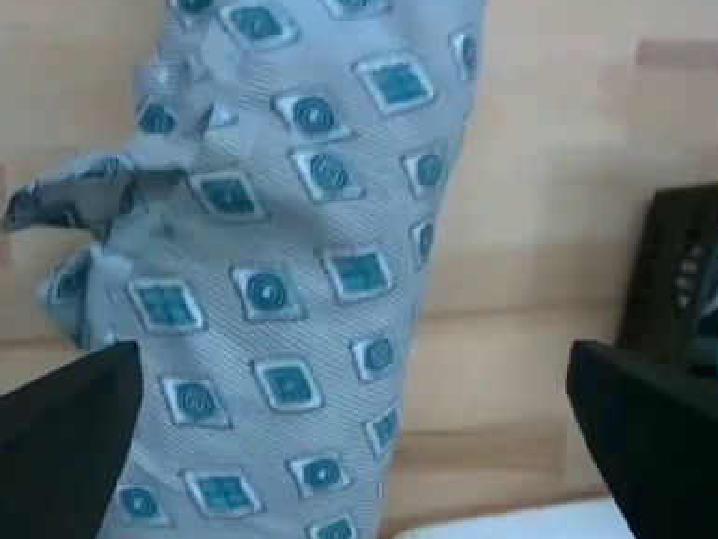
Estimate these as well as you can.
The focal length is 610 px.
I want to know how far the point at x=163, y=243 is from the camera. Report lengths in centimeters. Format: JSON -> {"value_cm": 16.5}
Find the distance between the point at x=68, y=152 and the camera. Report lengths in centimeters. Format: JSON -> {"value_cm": 21.7}
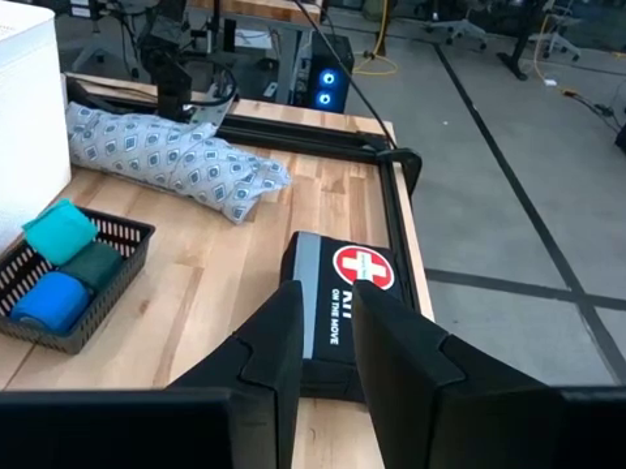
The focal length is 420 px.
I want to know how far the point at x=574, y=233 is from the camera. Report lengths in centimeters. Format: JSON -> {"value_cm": 222.2}
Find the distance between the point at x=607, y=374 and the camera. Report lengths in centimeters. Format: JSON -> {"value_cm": 155.7}
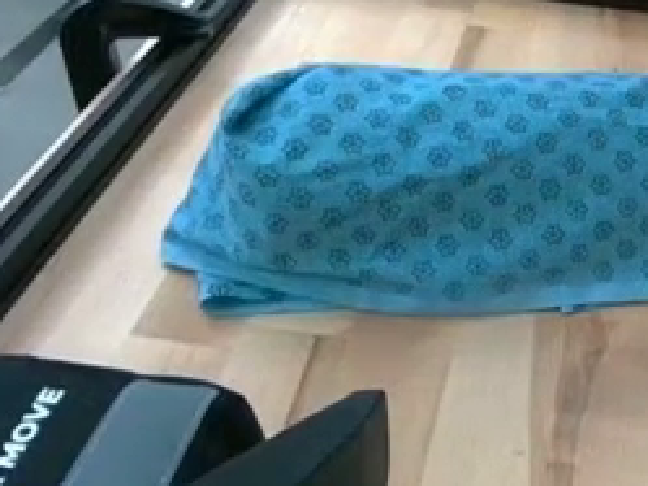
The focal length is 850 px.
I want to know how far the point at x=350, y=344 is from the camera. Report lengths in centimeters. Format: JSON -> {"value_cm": 35.5}
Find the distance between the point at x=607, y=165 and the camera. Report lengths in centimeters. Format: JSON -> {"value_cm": 34.1}
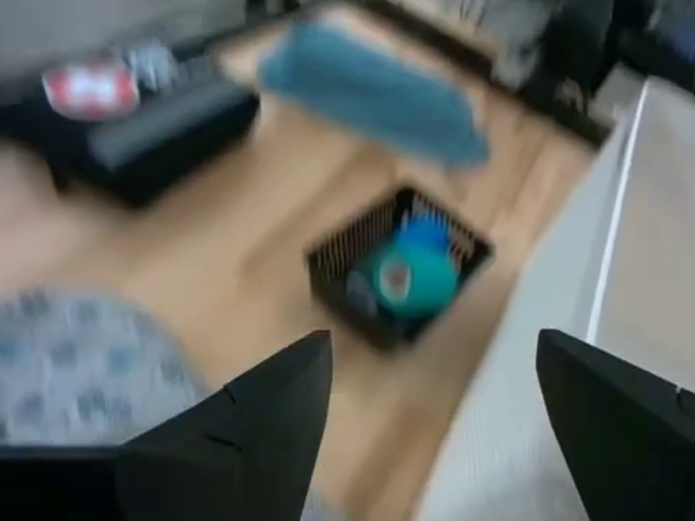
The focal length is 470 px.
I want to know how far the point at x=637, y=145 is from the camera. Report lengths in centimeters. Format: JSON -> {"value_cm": 37.6}
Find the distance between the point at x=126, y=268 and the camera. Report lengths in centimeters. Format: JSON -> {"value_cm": 38.4}
